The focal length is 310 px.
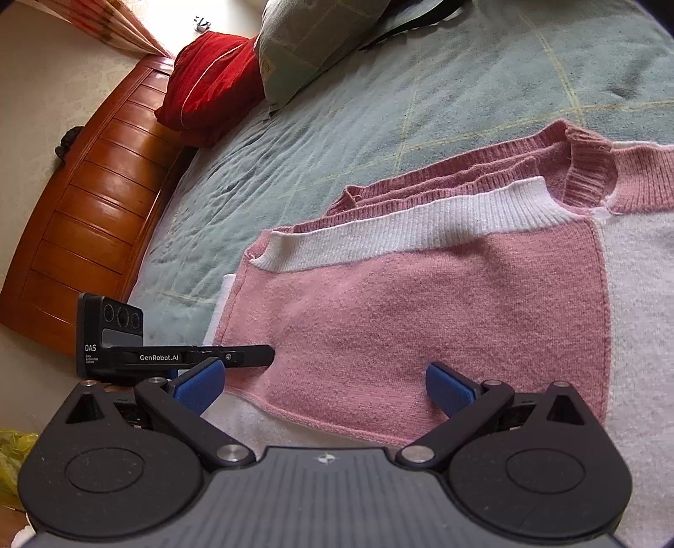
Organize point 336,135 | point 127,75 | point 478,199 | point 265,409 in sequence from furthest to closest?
1. point 127,75
2. point 336,135
3. point 265,409
4. point 478,199

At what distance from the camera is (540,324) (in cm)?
11.3

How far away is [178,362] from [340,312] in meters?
0.131

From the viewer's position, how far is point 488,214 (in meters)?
0.157

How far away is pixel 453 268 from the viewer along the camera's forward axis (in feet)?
0.529

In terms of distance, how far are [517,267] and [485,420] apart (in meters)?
0.091

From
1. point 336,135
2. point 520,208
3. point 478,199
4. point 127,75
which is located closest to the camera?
point 520,208

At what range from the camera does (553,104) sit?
0.153m

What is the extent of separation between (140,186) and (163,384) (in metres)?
1.319

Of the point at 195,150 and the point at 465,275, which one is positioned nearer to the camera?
the point at 465,275

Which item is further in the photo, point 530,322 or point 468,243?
point 468,243

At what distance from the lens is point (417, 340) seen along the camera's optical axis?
15.7 cm

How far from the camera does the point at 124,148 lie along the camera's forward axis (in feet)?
3.444

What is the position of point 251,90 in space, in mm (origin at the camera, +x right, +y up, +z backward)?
(-210, 561, -737)

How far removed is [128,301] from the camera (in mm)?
977

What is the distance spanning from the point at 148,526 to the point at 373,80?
469mm

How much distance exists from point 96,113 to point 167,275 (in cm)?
108.7

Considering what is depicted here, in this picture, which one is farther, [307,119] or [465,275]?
[307,119]

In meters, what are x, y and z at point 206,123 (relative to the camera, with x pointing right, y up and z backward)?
(-0.396, 0.550, -0.877)

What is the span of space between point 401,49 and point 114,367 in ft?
1.703

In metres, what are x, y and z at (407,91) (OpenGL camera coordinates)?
(0.090, 0.219, -0.288)

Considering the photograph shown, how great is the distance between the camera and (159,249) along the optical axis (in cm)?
87.1

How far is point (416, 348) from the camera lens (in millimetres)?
156
